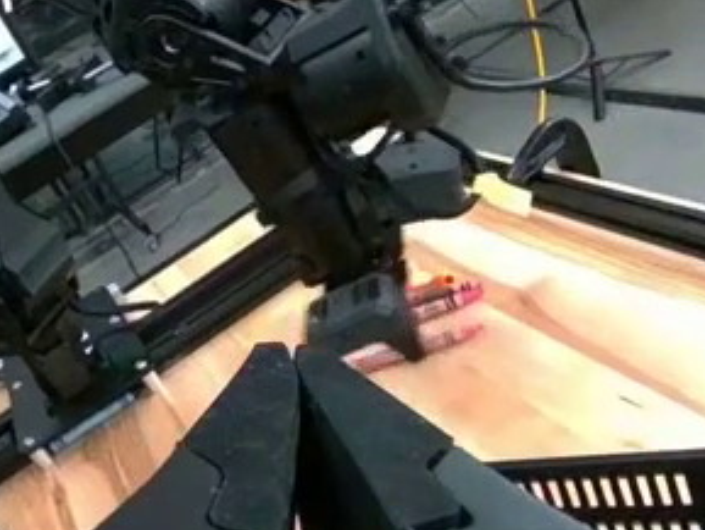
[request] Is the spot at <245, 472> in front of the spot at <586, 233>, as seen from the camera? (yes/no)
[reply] Yes.
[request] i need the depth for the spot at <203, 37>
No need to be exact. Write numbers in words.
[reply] Thirty-nine centimetres.
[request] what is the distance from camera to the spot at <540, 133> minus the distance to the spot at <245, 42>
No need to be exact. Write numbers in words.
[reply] Twenty-two centimetres.
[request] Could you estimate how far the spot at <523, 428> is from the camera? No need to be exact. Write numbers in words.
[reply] Forty-five centimetres.
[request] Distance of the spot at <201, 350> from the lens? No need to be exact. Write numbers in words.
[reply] Sixty-five centimetres.
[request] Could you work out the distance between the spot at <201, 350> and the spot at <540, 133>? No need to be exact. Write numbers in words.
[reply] Thirty-two centimetres.
